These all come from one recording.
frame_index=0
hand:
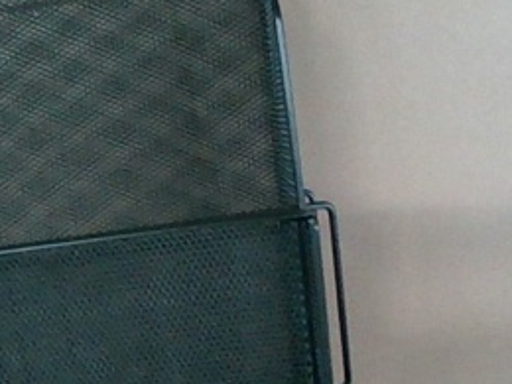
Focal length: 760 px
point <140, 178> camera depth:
0.472 m
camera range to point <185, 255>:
0.471 m
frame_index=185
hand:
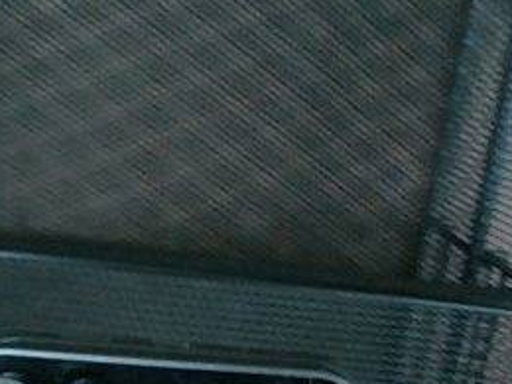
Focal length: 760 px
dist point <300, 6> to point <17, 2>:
0.120 m
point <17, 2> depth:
0.324 m
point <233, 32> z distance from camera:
0.337 m
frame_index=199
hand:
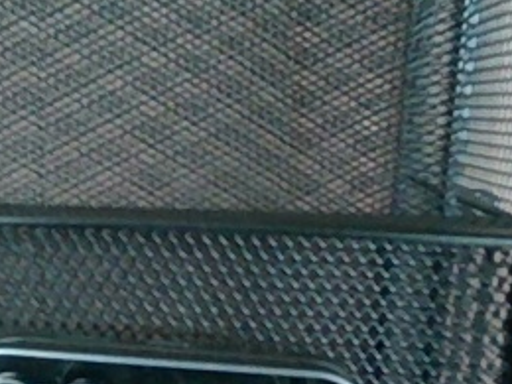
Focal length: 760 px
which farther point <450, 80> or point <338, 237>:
point <450, 80>
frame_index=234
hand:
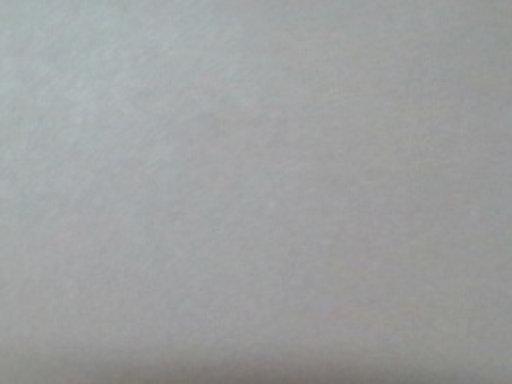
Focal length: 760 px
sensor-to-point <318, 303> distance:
0.209 m
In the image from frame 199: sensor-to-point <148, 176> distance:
0.279 m
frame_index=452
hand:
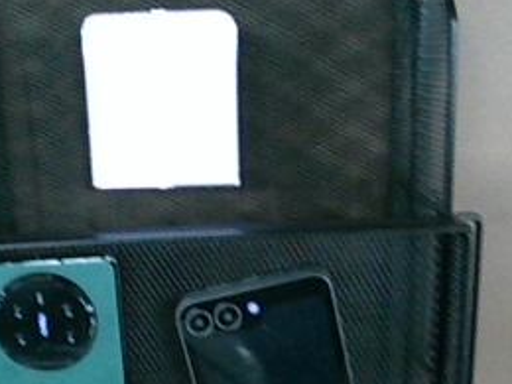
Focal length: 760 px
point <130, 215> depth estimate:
0.472 m
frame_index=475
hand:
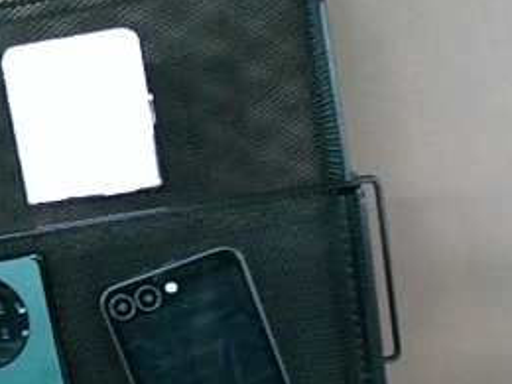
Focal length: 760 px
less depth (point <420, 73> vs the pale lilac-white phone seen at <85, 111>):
the pale lilac-white phone seen at <85, 111>
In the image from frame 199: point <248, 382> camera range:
0.130 m
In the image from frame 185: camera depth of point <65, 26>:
0.328 m
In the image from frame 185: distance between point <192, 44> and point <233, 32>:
0.018 m
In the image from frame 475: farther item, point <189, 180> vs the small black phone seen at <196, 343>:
point <189, 180>
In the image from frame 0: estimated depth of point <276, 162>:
0.476 m
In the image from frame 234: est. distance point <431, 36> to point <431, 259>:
0.061 m
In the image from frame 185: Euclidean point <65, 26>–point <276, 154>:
0.106 m
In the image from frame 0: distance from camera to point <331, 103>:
0.476 m
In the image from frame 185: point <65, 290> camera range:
0.339 m
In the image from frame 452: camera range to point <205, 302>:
0.339 m
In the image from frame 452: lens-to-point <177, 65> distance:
0.376 m
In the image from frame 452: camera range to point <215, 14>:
0.375 m
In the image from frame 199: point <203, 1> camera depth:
0.273 m
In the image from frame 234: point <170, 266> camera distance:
0.208 m
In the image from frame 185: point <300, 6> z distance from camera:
0.338 m
